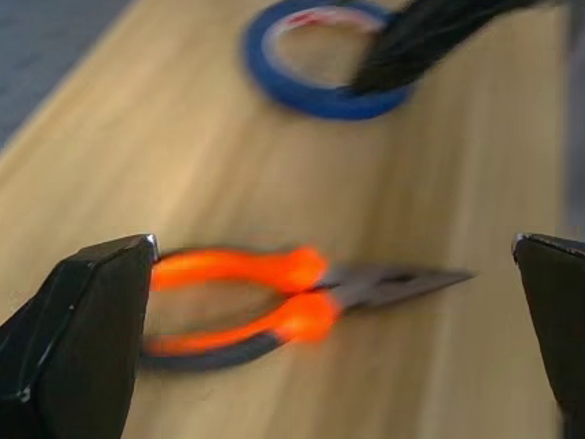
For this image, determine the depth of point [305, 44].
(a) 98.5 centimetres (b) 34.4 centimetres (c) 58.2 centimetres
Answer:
(b) 34.4 centimetres
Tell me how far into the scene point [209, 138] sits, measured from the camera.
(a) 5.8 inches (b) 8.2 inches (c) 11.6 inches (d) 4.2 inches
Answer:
(c) 11.6 inches
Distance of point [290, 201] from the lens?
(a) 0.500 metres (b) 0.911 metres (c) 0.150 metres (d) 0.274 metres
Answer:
(d) 0.274 metres
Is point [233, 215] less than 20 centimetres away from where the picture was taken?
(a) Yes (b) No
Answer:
(b) No
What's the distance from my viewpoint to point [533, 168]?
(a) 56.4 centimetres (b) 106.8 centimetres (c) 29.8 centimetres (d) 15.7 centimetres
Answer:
(c) 29.8 centimetres
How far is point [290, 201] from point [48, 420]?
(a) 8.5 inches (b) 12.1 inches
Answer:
(a) 8.5 inches
